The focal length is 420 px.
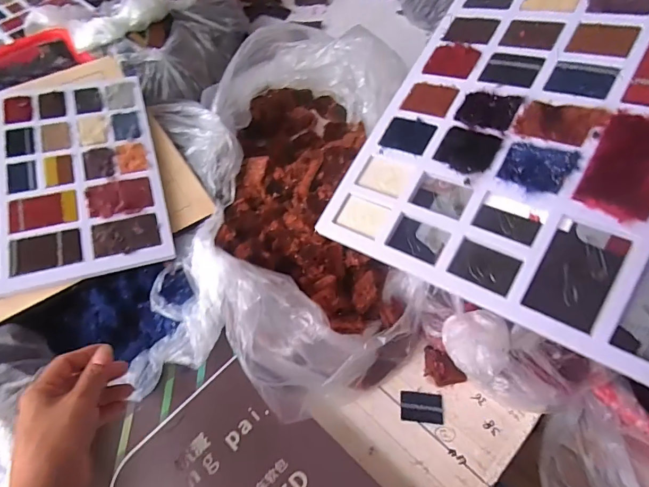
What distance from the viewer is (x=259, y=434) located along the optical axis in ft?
1.648

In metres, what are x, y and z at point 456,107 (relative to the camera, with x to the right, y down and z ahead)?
(0.139, -0.144, 0.457)

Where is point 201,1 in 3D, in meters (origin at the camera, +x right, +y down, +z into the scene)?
(-0.290, -0.569, 0.970)

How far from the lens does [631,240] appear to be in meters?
0.368

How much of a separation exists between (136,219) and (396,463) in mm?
467

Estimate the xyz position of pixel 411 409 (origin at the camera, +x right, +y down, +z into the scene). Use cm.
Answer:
(11.3, 21.8, 56.1)

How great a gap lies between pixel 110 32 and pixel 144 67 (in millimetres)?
104

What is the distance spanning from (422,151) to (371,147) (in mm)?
59

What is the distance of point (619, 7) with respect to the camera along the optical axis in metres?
0.436

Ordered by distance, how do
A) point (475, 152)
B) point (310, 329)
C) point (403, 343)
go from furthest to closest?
point (403, 343)
point (310, 329)
point (475, 152)

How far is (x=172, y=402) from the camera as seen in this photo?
53.0cm

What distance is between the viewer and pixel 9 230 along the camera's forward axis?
0.539m

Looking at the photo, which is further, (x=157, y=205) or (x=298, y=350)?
(x=157, y=205)

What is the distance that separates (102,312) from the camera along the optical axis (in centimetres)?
56.3

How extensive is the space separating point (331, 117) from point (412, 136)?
430 millimetres

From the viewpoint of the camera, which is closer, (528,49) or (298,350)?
(528,49)

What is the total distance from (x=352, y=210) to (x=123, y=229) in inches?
12.85

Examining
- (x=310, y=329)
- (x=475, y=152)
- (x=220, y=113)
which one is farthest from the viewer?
(x=220, y=113)

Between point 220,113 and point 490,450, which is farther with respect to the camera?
point 220,113

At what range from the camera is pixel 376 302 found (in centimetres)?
58.5

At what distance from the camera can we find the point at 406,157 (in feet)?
1.501

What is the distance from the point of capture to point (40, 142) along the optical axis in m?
0.606

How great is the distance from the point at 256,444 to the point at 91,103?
0.571 m
